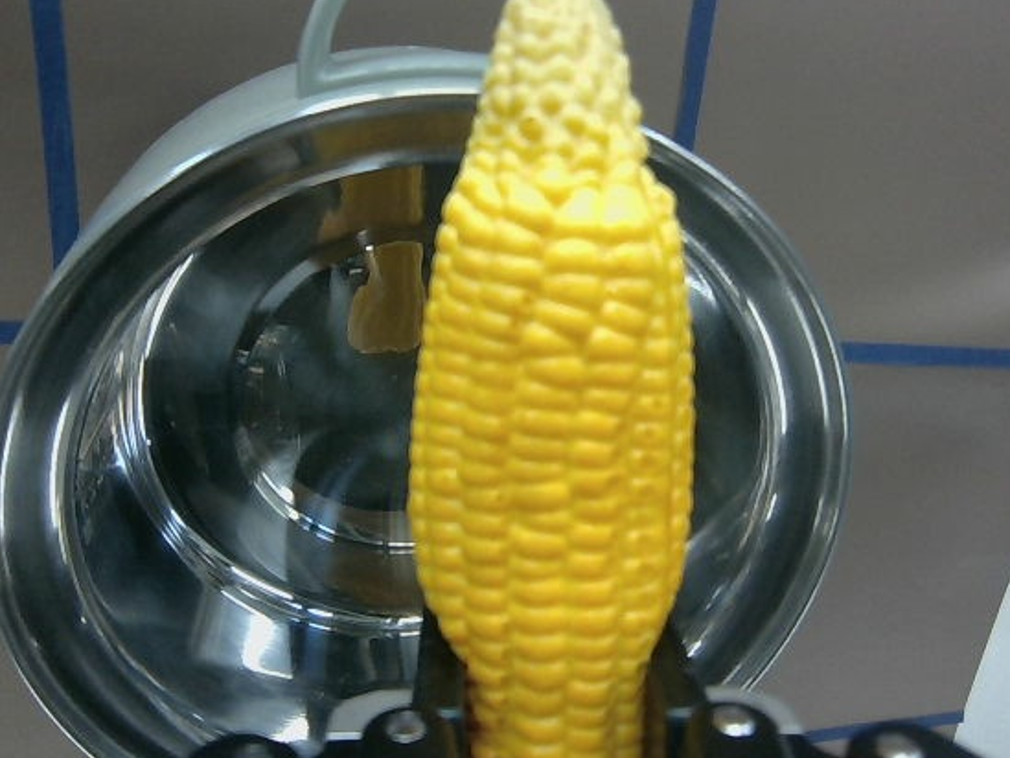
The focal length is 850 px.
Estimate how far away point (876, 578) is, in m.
0.45
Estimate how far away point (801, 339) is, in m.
0.24
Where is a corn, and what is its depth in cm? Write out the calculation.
Position in the image: (550, 447)
Edges: (420, 369), (691, 377)
Apparent size = √((691 - 420)² + (377 - 369)²) = 271 px
True size ≈ 4.4 cm
Distance from the camera = focal length · true size / apparent size = 850 · 4.4 / 271 = 13.8 cm
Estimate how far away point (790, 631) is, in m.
0.27
